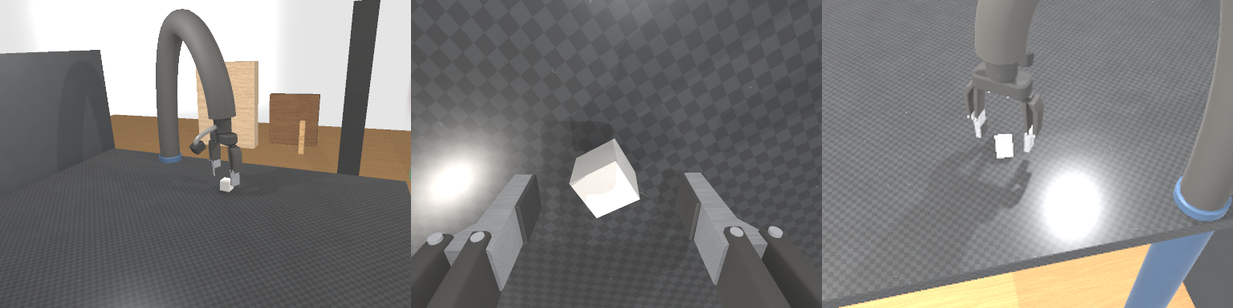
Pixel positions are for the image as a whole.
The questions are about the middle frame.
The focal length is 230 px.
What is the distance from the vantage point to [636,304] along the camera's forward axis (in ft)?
0.798

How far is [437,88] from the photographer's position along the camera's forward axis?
13.5 centimetres

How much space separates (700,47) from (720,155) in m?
0.074

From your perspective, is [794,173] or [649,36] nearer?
[649,36]

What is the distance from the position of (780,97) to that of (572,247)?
0.191m

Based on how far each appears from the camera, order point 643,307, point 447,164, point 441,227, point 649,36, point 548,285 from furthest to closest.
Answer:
point 643,307 > point 548,285 > point 441,227 > point 447,164 > point 649,36

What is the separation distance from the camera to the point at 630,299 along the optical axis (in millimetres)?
239

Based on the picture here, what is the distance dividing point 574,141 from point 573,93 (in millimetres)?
31

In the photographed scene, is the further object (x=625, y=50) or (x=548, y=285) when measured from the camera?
(x=548, y=285)

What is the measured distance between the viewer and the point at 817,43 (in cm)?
12.8

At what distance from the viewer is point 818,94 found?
0.465 ft

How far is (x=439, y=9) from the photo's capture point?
0.383ft

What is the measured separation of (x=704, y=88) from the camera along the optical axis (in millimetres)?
138

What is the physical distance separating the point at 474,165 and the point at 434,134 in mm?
30

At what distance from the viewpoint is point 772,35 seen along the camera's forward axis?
0.126 meters

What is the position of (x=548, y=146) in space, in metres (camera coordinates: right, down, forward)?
(-0.046, -0.005, 0.154)

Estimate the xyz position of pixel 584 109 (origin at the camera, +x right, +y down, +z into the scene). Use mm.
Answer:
(-20, -28, 143)
